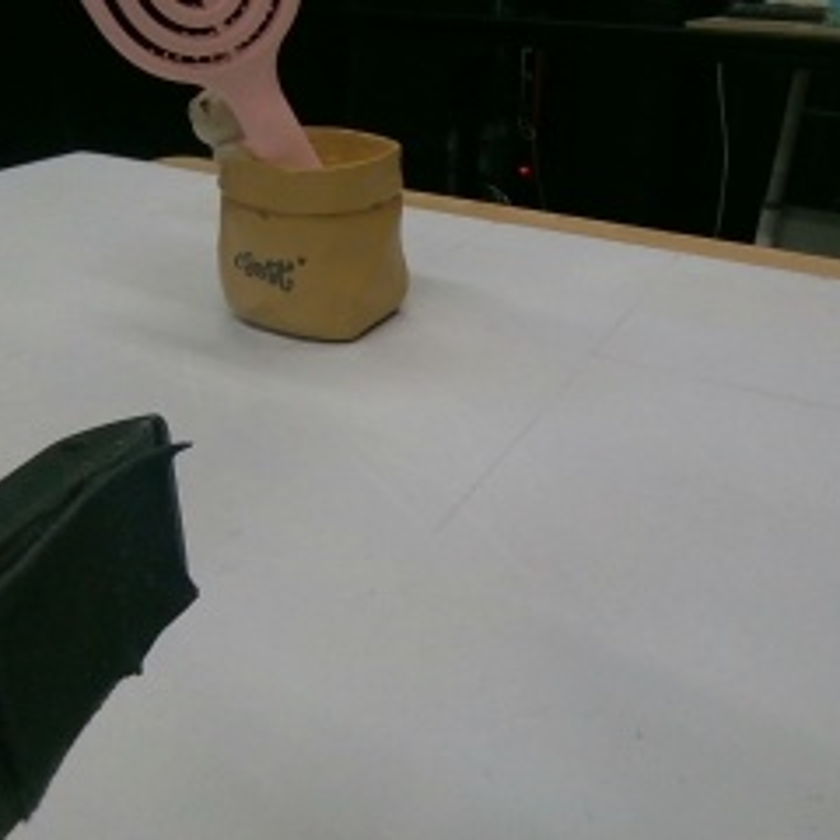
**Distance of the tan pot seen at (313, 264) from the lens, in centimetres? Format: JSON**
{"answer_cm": 31.3}

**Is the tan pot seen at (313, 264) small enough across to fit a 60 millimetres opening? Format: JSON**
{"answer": false}

